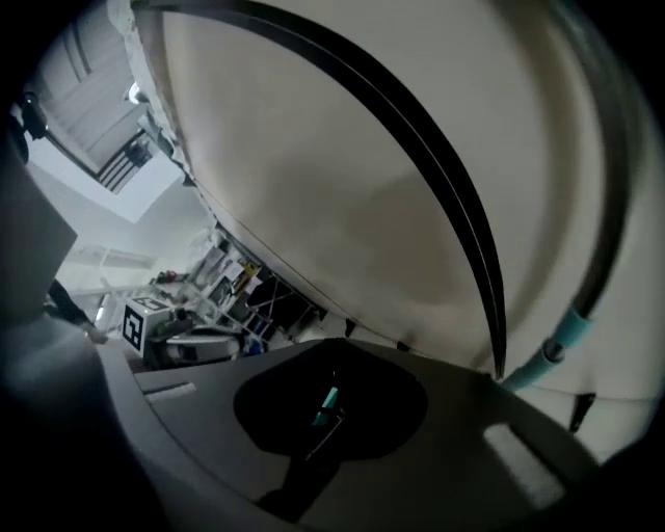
estimated depth of the spot at pixel (449, 327) ... 308 mm
closer to viewer the spot at pixel (441, 236) vs the spot at pixel (235, 312) ... the spot at pixel (441, 236)
the spot at pixel (449, 327) to the spot at pixel (441, 236) straight line ... 289 mm
